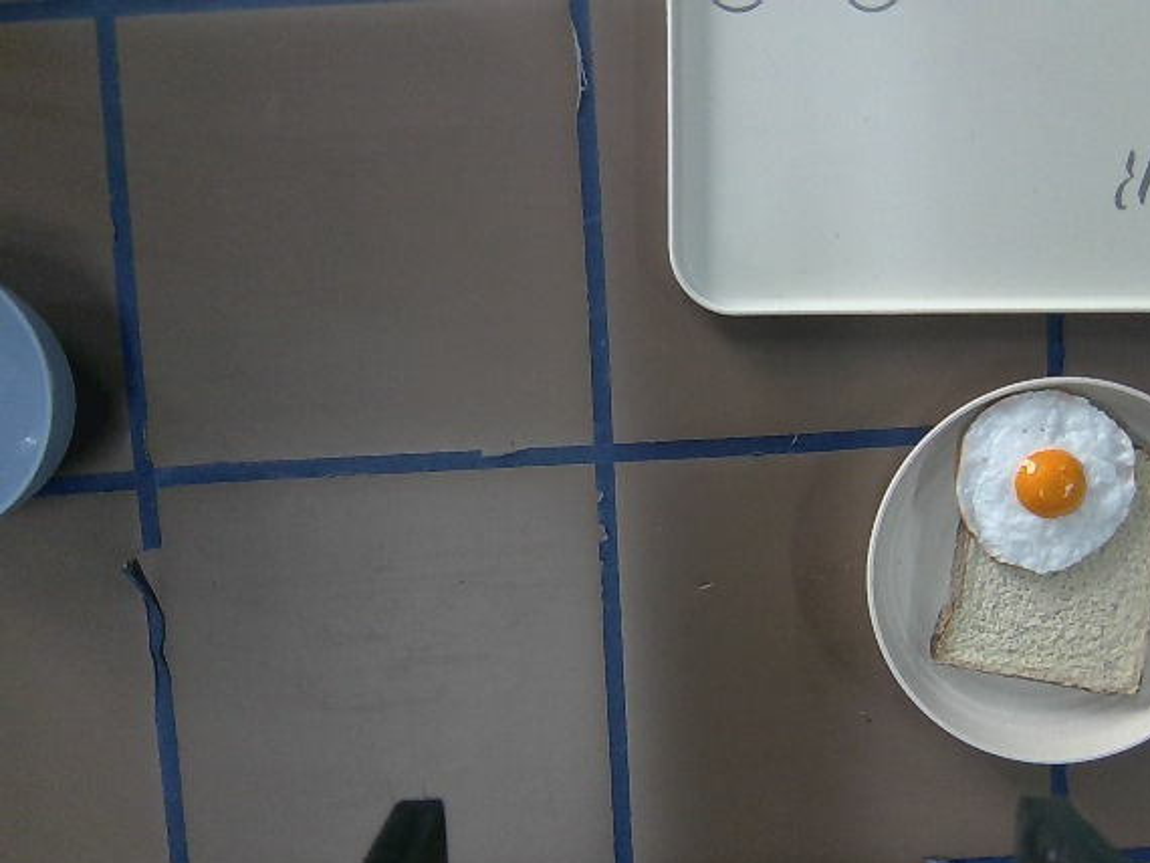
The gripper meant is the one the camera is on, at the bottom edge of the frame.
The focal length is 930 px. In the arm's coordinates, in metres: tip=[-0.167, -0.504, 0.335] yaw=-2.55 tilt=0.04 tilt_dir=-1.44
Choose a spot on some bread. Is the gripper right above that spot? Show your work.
Bread: at (1074, 626)
Going straight down, the gripper lands at: (665, 547)
Gap right in the picture ~ 0.213 m
Gap up in the picture ~ -0.040 m
Picture right, in the arm's axes = (cos(yaw), sin(yaw)) = (cos(-2.55), sin(-2.55)) = (-0.830, -0.558)
Picture up, in the arm's axes = (-sin(yaw), cos(yaw)) = (0.558, -0.830)
Move = gap right * picture right + gap up * picture up = 0.213 * (-0.830, -0.558) + (-0.040) * (0.558, -0.830) = (-0.199, -0.086) m
New position = tip + move = (-0.167, -0.504) + (-0.199, -0.086) = (-0.366, -0.590) m
Distance to move = sqrt((-0.199)**2 + (-0.086)**2) = 0.217 m
Lined up (within 0.02 m)? 0.217 >= 0.02, so no
